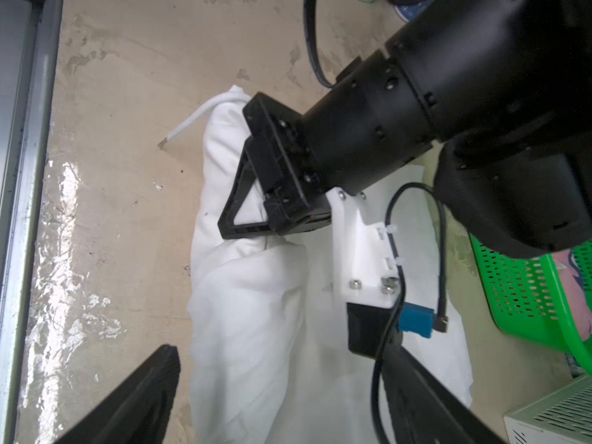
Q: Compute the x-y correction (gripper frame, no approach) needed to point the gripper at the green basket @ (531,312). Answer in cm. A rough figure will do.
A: 31 cm right; 15 cm down
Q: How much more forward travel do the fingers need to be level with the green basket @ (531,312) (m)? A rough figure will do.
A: 0.17 m
